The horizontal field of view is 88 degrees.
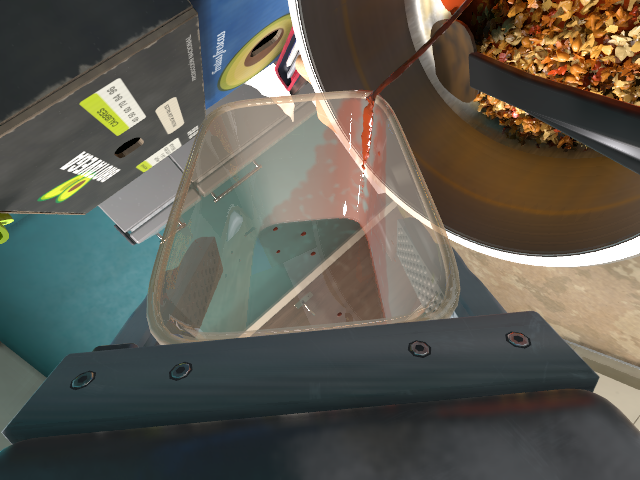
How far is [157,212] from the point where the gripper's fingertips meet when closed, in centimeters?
132.3

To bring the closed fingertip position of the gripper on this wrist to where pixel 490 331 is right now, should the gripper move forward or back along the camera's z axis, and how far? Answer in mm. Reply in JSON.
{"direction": "back", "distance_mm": 92}

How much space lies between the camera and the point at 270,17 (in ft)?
1.168

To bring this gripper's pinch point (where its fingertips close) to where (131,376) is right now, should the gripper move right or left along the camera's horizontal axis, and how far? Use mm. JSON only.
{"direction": "left", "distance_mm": 34}

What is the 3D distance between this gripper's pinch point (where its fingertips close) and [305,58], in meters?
0.172

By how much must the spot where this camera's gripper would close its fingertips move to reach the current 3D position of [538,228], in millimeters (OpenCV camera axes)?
(154, -10, 59)

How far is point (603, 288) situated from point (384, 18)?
1774mm

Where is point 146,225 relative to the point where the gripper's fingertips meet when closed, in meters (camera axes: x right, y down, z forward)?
(-0.677, -0.060, 1.131)

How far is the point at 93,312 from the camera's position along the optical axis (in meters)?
2.072

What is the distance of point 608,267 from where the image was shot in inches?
54.76

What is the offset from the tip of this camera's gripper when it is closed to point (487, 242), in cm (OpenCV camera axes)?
(12.9, -0.1, 7.7)

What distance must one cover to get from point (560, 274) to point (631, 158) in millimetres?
1873

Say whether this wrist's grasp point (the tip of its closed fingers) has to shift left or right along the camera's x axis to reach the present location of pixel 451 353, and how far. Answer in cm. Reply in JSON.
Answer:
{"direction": "right", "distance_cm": 3.3}

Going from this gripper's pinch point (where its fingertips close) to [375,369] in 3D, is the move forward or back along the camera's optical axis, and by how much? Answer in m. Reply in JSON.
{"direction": "back", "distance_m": 0.098}

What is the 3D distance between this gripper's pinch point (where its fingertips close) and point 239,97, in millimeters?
1377

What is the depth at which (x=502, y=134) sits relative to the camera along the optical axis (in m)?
0.296

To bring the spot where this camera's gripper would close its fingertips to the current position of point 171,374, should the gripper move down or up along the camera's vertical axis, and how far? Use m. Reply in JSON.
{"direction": "down", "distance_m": 0.025}

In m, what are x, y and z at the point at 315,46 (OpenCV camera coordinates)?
(-0.003, -0.149, 0.253)

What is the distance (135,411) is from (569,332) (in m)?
2.420

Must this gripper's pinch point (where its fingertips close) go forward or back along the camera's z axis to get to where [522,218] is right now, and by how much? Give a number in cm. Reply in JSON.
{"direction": "forward", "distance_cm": 7.6}
